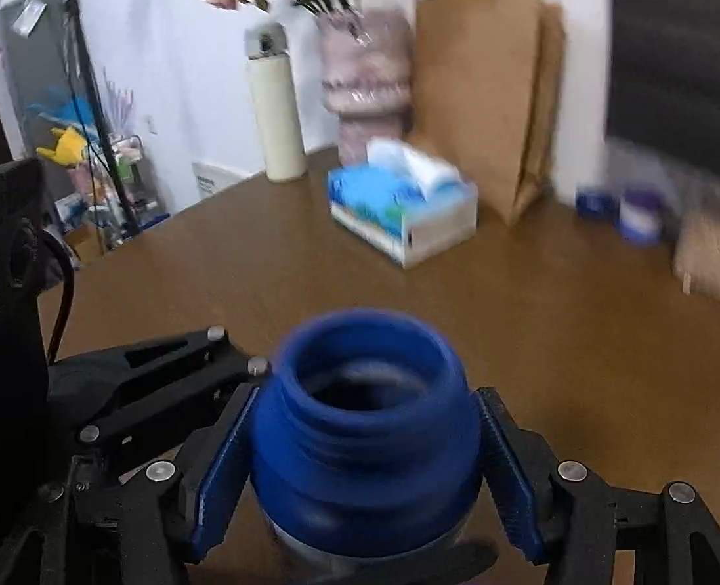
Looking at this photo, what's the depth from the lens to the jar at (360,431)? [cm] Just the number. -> 7.6
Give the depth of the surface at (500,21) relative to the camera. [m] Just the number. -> 0.337
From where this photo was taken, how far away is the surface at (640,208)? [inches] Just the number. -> 14.3
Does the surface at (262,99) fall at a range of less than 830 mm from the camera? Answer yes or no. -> Yes
